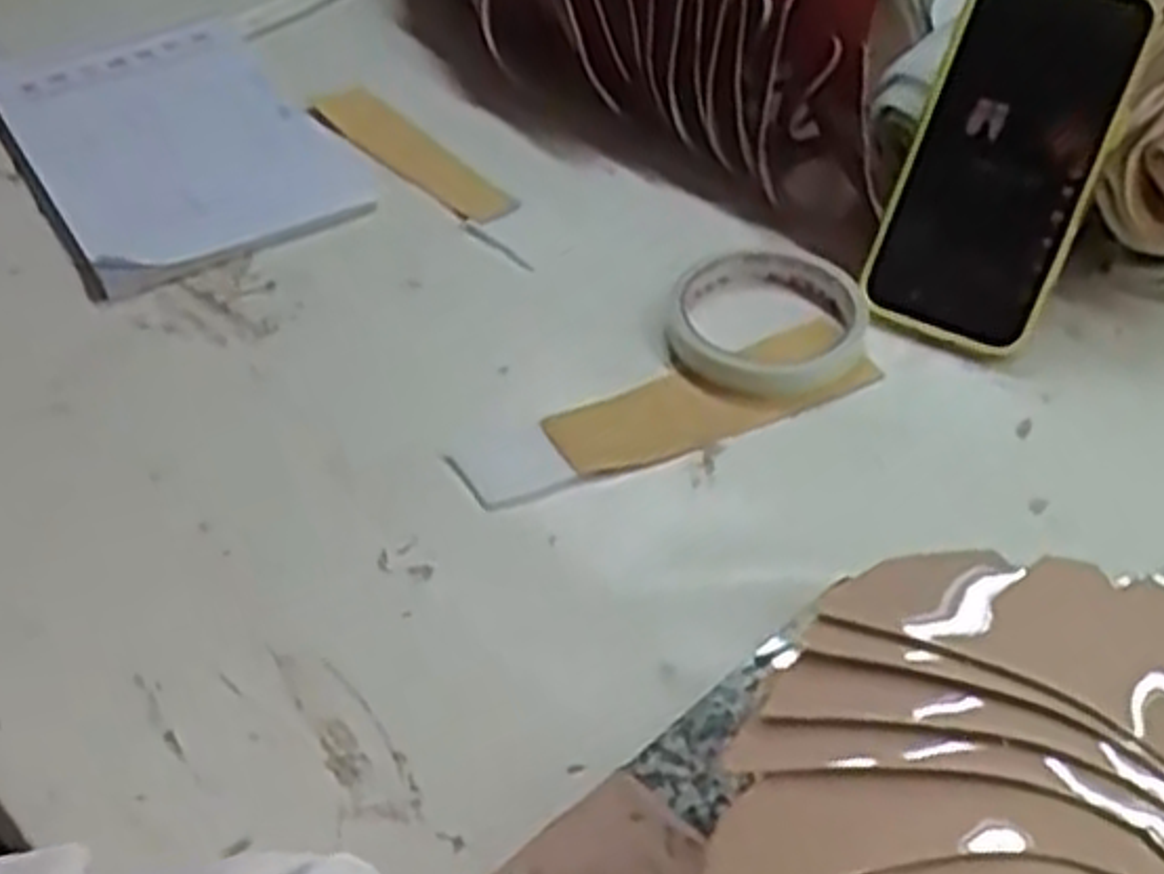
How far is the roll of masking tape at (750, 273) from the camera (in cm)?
63.5
